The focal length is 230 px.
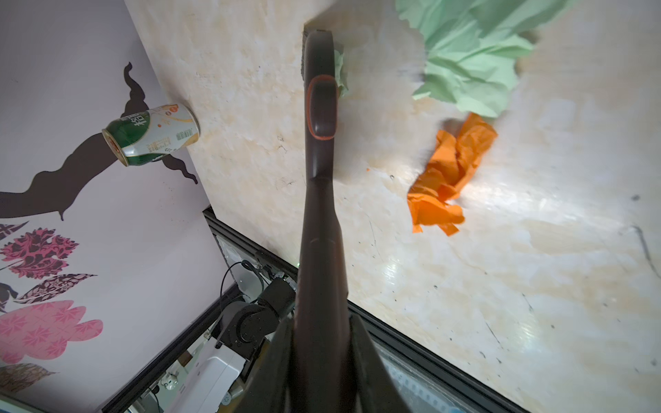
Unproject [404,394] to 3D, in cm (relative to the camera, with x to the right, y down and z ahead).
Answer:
(14.5, 32.0, 39.9)

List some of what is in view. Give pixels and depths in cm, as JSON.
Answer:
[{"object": "orange wad", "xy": [451, 172], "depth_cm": 16.8}, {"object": "mint-green wad", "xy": [472, 61], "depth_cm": 14.0}]

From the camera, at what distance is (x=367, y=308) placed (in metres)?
0.349

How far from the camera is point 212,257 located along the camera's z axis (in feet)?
2.220

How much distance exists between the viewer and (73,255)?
0.430 m

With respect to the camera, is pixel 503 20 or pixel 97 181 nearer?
pixel 503 20

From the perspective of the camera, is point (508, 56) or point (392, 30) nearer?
point (508, 56)

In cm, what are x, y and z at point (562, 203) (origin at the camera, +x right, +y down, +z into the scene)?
(15.4, 0.4, 14.7)

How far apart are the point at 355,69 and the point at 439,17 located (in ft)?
0.209

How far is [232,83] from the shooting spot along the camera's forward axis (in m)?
0.286

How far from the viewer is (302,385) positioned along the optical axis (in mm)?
66

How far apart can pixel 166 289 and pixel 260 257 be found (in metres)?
0.304

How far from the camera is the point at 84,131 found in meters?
0.402

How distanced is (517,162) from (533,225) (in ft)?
0.153

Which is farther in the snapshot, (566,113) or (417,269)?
(417,269)

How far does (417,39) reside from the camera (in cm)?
15.2

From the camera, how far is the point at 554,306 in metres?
0.181

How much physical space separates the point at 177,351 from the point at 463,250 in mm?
756
